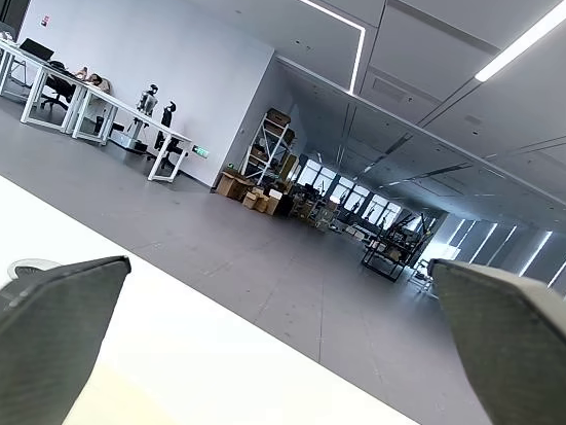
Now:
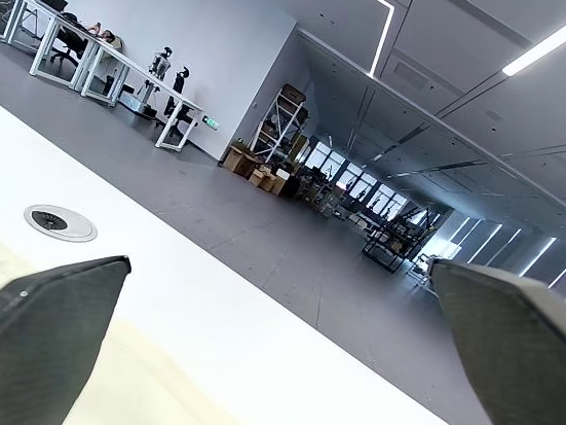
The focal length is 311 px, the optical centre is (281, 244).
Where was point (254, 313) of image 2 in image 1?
[233, 343]
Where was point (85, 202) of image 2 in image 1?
[69, 253]
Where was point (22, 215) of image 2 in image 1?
[6, 272]
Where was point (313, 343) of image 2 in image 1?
[294, 366]
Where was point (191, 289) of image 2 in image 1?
[170, 327]
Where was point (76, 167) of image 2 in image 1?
[60, 220]
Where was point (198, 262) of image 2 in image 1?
[179, 299]
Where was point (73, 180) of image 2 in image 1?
[57, 233]
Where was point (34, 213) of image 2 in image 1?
[17, 268]
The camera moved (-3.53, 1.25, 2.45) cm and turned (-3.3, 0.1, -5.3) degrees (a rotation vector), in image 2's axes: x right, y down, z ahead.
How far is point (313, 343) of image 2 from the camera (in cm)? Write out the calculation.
Same point in image 1: (294, 366)
Lens distortion: small
Corrected for the turn = (294, 366) rotated by (3.3, -0.1, 5.3) degrees = (283, 346)
Disparity in x = 283 - 313 = -30 px
Pixels from centre = 283 - 281 = 2 px
Depth = (focal length · move right - pixels from centre · move ahead) / disparity = (311 · (-3.53) - 2 · 2.45) / (-30) = (-1097.83 - 4.9) / (-30) = -1102.73 / (-30) = 36.8 cm
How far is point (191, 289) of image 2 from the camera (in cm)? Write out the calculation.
Same point in image 1: (170, 327)
Lens distortion: small
Corrected for the turn = (170, 327) rotated by (3.3, -0.1, 5.3) degrees = (165, 298)
Disparity in x = 165 - 191 = -26 px
Pixels from centre = 165 - 281 = -116 px
Depth = (focal length · move right - pixels from centre · move ahead) / disparity = (311 · (-3.53) - (-116) · 2.45) / (-26) = (-1097.83 - (-284.2)) / (-26) = -813.63 / (-26) = 31.3 cm
